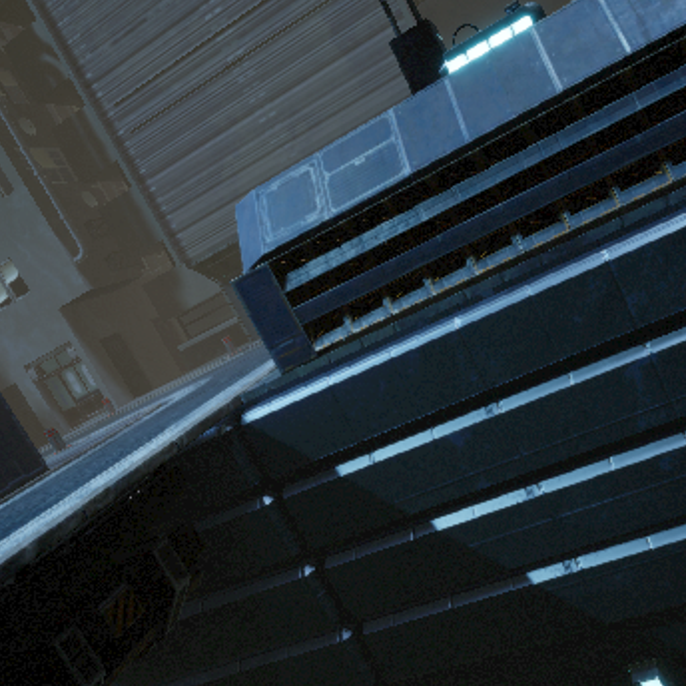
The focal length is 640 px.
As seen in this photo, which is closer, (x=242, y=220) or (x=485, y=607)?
(x=485, y=607)

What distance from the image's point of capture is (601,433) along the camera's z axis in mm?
5810

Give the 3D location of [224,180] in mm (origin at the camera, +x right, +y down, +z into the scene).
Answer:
(-3187, -4595, 18667)

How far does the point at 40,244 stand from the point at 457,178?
67.0 ft

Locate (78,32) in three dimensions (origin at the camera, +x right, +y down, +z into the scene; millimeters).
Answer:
(-7123, -8606, 18929)

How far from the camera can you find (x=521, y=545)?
253 inches

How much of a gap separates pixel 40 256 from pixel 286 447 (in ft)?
63.5

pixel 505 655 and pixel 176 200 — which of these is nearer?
pixel 505 655

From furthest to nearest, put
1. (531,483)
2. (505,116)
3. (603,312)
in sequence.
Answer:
(531,483) > (505,116) > (603,312)

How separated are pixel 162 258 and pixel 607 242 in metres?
26.3

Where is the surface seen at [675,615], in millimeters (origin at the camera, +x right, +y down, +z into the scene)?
(3502, 2862, 6273)

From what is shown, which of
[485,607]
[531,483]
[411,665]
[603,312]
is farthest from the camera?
[411,665]

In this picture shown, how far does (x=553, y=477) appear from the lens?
6196mm

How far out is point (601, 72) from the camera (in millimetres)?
5446

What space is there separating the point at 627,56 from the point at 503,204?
1667 mm

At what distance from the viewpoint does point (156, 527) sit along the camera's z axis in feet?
26.3

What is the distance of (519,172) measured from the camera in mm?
6073

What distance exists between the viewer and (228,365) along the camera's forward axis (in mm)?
15387

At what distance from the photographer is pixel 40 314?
2415 centimetres

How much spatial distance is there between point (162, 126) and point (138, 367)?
10.4 metres

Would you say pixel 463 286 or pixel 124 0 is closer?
pixel 463 286

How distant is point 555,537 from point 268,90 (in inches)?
582

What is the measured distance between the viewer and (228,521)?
759cm
